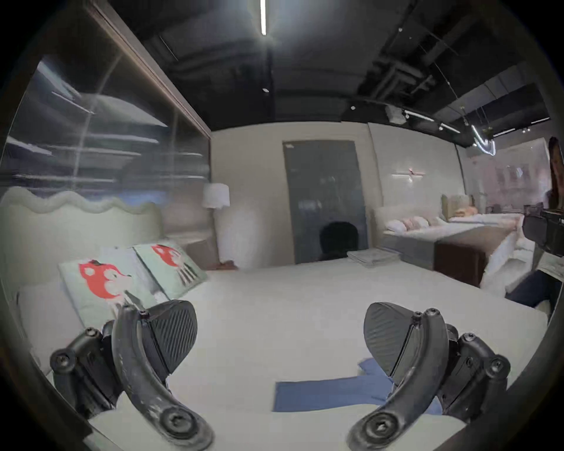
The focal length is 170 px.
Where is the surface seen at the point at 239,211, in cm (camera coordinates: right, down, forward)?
(-75.2, -24.6, 285.6)

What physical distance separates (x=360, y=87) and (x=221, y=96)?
3074 mm

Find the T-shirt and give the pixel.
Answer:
(329, 393)

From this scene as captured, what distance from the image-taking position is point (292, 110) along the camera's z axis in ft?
8.274

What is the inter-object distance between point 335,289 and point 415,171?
3.808m

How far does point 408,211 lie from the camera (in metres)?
2.694

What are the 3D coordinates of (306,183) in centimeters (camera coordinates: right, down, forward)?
(42.0, -73.4, 288.9)

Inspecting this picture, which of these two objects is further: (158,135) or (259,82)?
(259,82)

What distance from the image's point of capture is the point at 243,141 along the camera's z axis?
2.846 metres

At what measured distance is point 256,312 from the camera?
63.0 cm

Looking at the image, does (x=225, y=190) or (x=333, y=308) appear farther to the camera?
(x=225, y=190)

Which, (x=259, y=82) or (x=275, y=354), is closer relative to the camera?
(x=275, y=354)

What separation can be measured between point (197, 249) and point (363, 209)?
290.6 cm

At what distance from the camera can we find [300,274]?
1077mm

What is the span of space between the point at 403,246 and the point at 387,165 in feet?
5.972

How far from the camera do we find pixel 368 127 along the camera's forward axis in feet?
9.419

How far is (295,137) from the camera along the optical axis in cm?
285.9

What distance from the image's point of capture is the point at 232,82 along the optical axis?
2.422 meters
